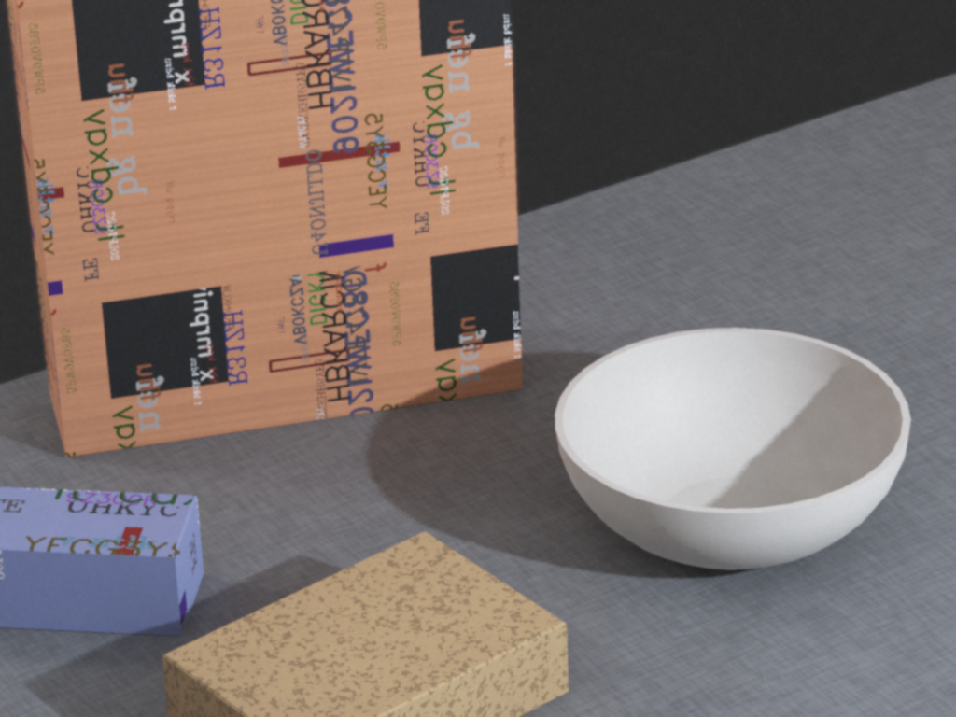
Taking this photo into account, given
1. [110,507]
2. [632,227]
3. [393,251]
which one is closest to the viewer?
[110,507]

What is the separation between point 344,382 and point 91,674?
202 mm

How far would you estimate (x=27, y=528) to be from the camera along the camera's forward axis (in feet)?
4.525

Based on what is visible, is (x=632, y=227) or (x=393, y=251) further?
(x=632, y=227)

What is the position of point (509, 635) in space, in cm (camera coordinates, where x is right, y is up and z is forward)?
(1.1, -10.1, 131.7)

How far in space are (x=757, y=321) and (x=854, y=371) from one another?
0.130 m

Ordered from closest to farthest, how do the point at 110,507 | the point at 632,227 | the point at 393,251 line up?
the point at 110,507 < the point at 393,251 < the point at 632,227

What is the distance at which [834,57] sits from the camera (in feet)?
10.848

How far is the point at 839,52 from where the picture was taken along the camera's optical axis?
3.314 m

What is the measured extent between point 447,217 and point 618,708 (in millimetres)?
245

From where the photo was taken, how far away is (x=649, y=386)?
4.808 feet

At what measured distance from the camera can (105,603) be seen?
4.512 feet

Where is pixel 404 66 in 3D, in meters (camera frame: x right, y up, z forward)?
(-0.029, 0.116, 1.440)

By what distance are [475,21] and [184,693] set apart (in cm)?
30.3

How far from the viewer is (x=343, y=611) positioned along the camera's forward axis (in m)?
1.334

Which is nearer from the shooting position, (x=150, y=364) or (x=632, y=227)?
(x=150, y=364)

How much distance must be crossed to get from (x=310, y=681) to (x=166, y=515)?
119 millimetres

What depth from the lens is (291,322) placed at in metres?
1.486

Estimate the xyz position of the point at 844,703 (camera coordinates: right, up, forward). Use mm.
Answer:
(134, -126, 1329)

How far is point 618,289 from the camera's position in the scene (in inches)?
62.96

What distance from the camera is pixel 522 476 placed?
1.470 metres

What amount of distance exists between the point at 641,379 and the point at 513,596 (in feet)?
0.514
